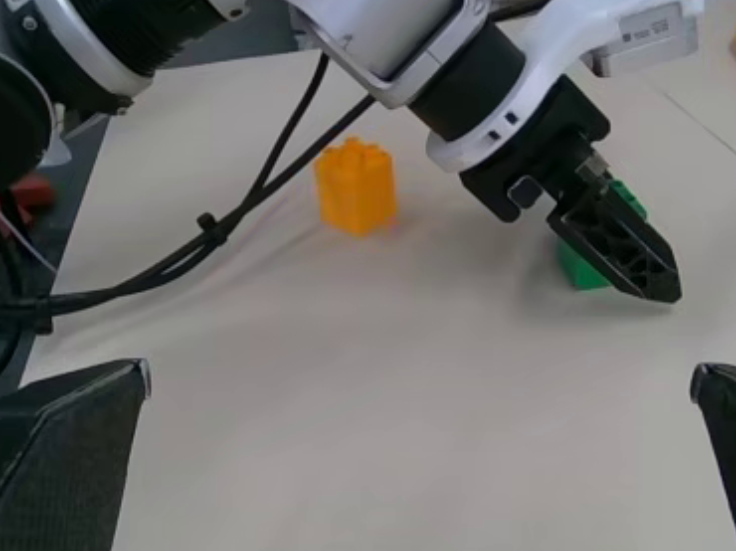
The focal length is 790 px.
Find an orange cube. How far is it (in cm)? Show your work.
Pixel: (355, 182)
Opposite edges: (351, 136), (359, 235)
Size in the image = √((359 - 351)² + (235 - 136)²) = 99 px
True size ≈ 5.2 cm
Distance from the camera = focal length × true size / size in the image = 790 × 5.2 / 99 = 41.5 cm
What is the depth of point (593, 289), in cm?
36.7
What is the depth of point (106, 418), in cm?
8.6
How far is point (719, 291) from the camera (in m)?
0.35
